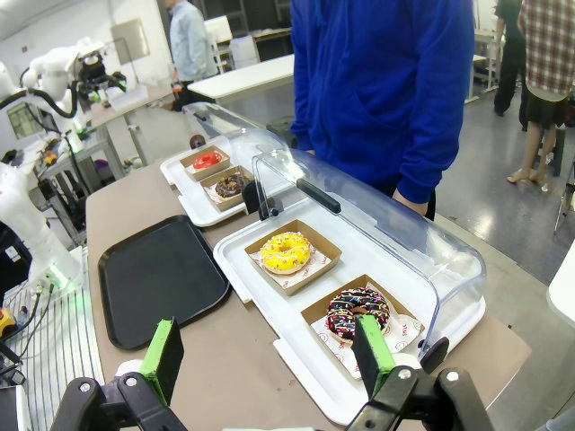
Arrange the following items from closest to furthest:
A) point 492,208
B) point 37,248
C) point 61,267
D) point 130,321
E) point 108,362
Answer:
point 108,362, point 130,321, point 37,248, point 61,267, point 492,208

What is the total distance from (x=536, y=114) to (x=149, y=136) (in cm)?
341.6

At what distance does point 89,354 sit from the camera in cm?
62.1

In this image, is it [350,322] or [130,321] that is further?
[130,321]

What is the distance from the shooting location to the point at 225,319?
1.759 feet

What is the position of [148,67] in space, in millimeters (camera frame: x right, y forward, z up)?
(-1834, 3681, 2041)

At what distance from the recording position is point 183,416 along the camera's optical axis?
402 millimetres

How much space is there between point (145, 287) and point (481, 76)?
5206 mm

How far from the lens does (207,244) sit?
2.261 feet

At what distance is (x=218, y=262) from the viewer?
0.614 m

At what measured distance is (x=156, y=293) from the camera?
23.86 inches

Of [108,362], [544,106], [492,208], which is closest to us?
[108,362]

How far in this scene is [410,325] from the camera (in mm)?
435

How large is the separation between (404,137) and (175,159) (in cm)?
76.7

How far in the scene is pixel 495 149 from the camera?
2.498 meters

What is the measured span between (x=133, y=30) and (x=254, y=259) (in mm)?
4201

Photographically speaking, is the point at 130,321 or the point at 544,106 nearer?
the point at 130,321

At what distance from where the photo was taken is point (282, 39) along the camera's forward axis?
4232mm

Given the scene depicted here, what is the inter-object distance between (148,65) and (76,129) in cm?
253.6

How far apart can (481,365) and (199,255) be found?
57.3 centimetres

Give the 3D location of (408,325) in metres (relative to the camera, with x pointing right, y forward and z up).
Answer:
(0.175, 0.435, -0.150)

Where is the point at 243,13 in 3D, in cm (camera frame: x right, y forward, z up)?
(-63.1, 389.0, 295.2)
